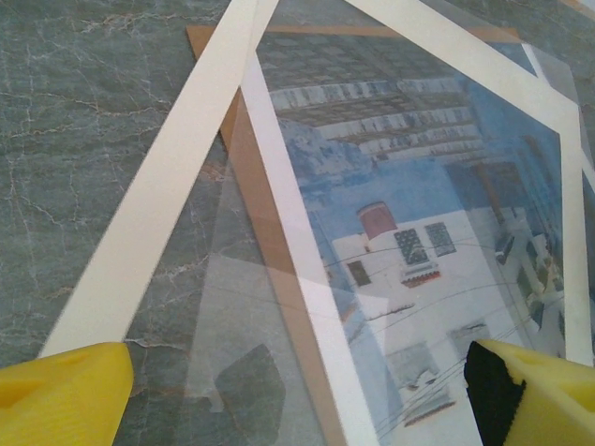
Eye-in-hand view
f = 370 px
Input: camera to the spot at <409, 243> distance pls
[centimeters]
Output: Around 22.1 centimeters.
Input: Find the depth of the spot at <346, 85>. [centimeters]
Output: Around 24.0 centimeters.
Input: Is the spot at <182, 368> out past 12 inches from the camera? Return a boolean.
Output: False
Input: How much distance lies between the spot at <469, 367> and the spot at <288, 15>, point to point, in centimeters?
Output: Around 23.1 centimeters.
